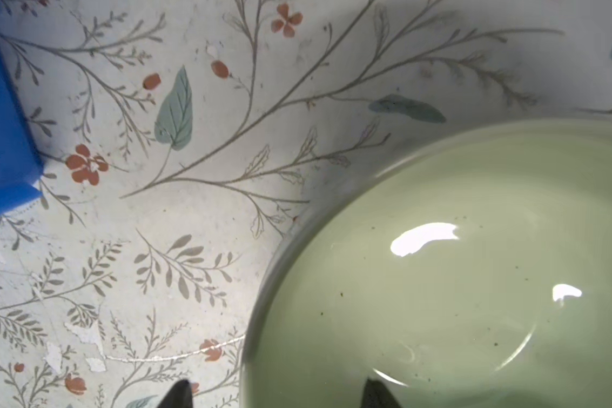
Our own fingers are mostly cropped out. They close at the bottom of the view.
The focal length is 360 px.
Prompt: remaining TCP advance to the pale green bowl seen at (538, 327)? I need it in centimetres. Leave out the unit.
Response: 4.6

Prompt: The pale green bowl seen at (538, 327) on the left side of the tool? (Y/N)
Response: N

